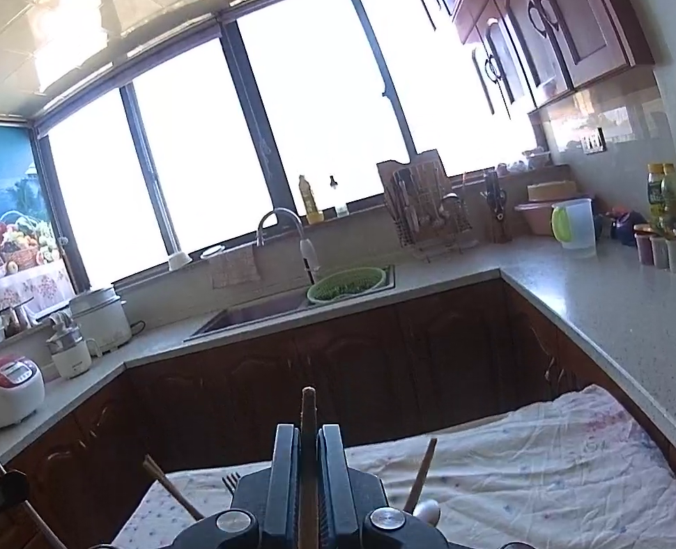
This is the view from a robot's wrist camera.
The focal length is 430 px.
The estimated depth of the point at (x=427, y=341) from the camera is 4.4 ft.
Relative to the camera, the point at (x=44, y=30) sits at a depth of 4.3 ft.
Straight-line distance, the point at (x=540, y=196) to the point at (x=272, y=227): 3.8 ft.
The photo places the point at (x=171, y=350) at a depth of 4.8 ft.
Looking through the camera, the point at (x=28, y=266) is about 6.0 ft away.
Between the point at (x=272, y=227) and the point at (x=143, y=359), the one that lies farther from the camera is the point at (x=272, y=227).
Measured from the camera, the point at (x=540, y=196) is 5.1 ft away.
